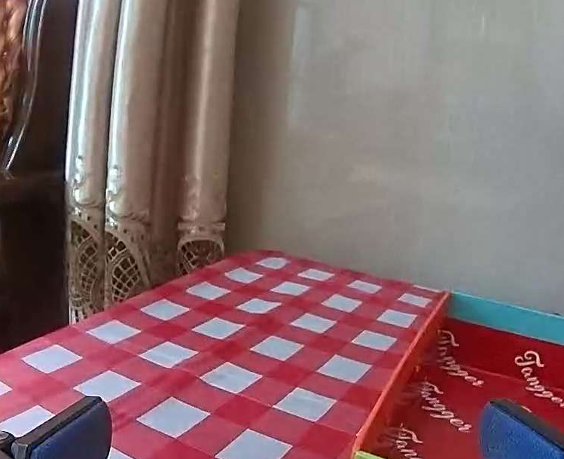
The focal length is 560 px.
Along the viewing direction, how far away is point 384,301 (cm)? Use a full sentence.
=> Along the camera's viewing axis, point 384,301 is 53 centimetres out.
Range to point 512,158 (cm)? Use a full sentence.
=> From the lens, point 512,158 is about 57 centimetres away.
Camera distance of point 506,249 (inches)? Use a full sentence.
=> Along the camera's viewing axis, point 506,249 is 23 inches out.
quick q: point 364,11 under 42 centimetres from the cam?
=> no
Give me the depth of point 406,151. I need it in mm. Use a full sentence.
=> From the viewpoint of this photo, point 406,151 is 620 millimetres away.
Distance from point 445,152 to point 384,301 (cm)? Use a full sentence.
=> Point 445,152 lies at a distance from point 384,301 of about 19 centimetres.
